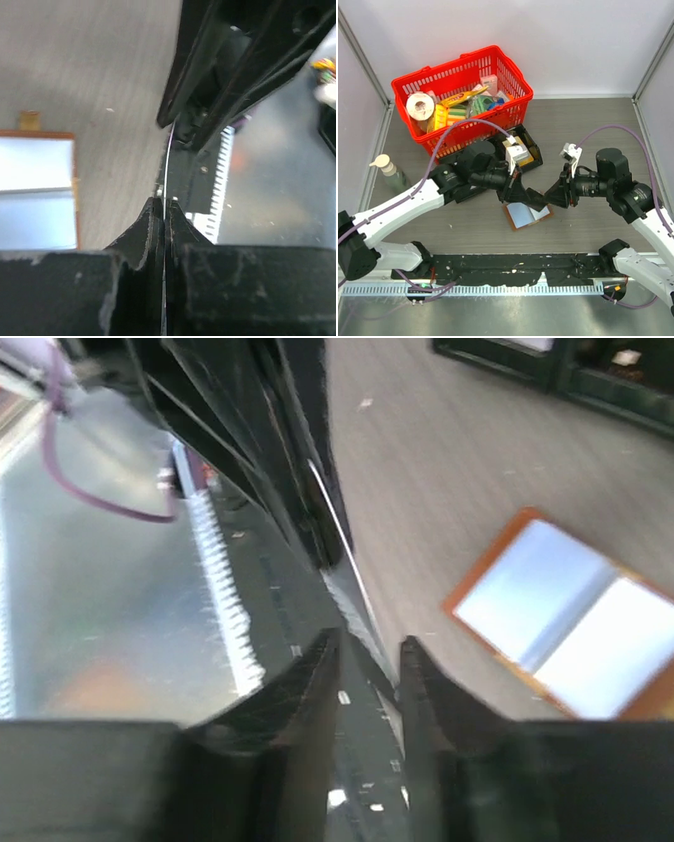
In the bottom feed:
Prompt: distance left right from fingers to the holder at x=583, y=614? Roughly is fine.
Response: Right by 14 centimetres.

Prompt: Give me the depth of the holder at x=583, y=614. Roughly is fine.
Response: 33 centimetres.

